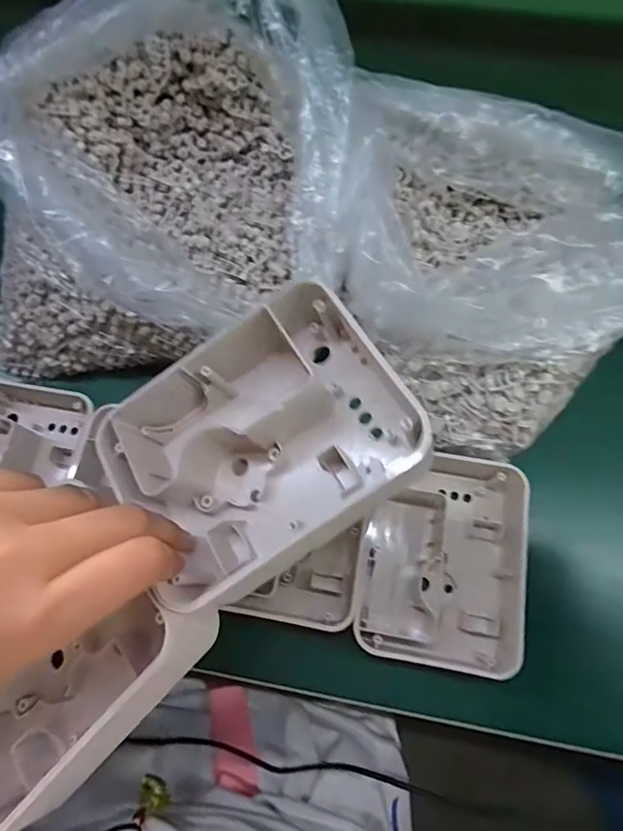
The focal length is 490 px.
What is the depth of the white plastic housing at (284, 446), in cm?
22.6
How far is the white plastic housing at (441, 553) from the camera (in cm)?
31.9
